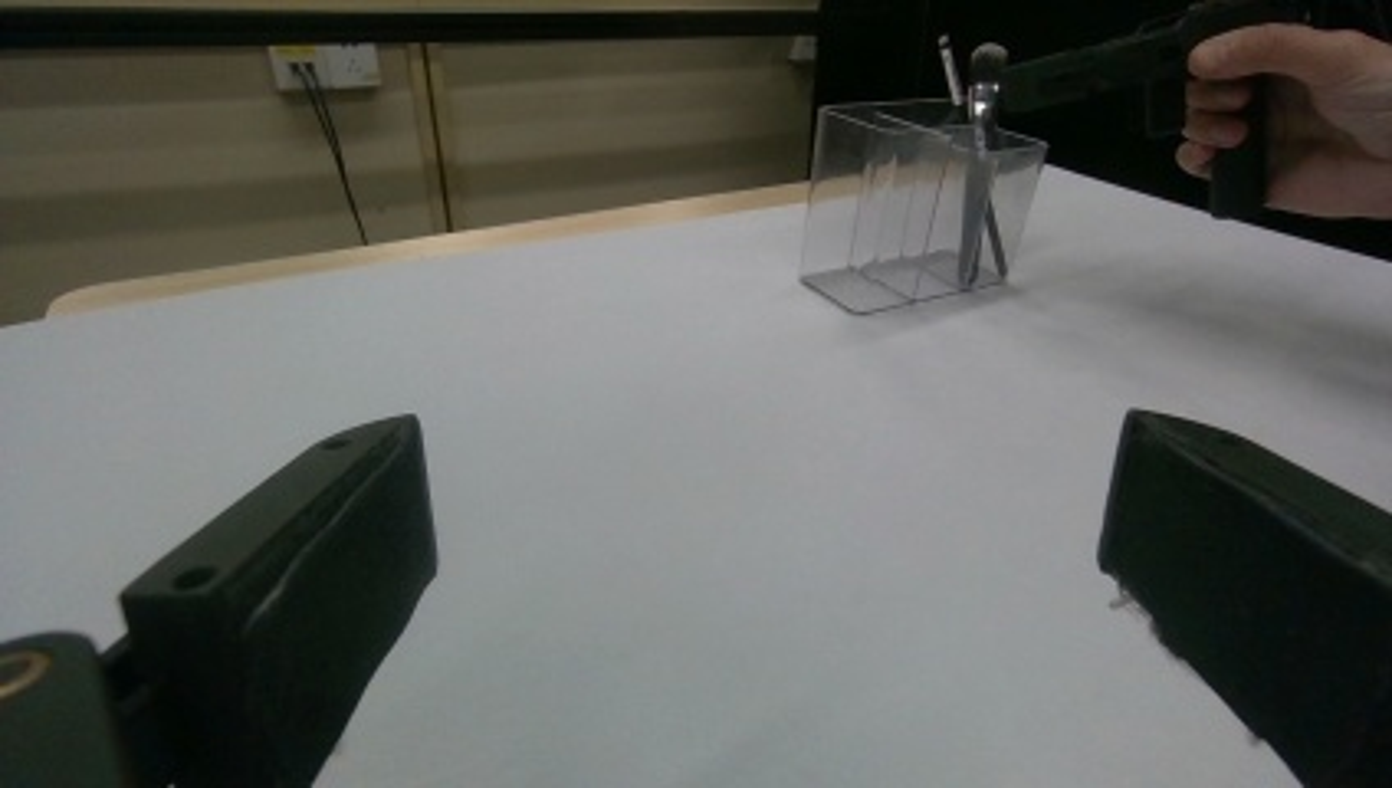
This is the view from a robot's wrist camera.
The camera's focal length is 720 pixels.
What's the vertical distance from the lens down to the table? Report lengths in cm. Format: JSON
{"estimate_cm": 17.4}
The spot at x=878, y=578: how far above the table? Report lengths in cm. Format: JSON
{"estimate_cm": 0.0}
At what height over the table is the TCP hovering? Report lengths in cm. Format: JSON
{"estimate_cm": 10.7}
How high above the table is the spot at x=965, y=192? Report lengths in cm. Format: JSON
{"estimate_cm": 6.4}
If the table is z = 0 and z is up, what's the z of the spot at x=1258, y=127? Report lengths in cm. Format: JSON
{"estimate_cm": 10.5}
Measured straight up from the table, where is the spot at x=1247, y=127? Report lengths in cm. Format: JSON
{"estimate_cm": 10.5}
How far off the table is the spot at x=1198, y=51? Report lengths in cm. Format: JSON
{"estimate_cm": 13.9}
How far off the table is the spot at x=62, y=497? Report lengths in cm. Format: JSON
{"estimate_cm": 0.0}
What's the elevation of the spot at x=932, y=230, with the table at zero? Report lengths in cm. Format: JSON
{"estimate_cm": 4.4}
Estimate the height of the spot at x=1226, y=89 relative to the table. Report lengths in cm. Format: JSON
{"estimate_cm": 12.2}
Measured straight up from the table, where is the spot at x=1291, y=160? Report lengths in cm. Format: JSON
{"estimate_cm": 9.1}
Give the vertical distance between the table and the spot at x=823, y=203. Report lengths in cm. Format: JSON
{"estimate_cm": 5.1}
